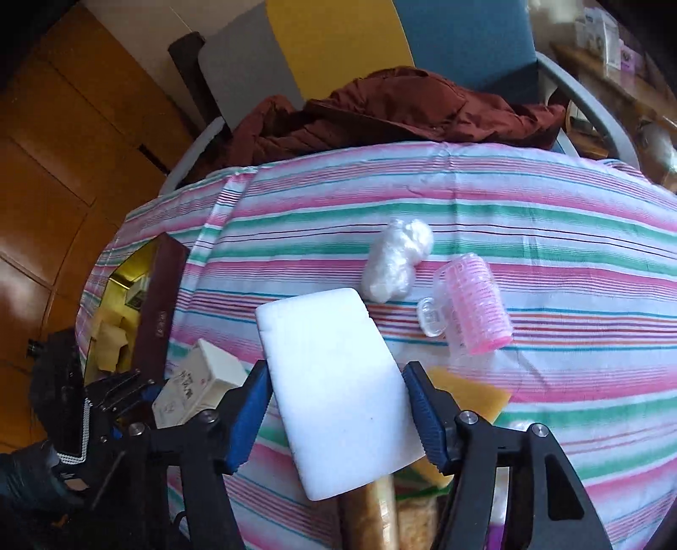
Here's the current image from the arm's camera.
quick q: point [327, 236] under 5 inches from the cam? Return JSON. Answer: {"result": false}
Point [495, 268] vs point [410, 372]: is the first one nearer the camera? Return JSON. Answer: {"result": false}
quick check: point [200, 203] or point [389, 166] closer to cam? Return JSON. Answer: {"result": "point [389, 166]"}
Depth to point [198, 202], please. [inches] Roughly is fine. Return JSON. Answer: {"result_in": 17}
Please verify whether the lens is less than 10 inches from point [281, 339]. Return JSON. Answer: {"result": true}
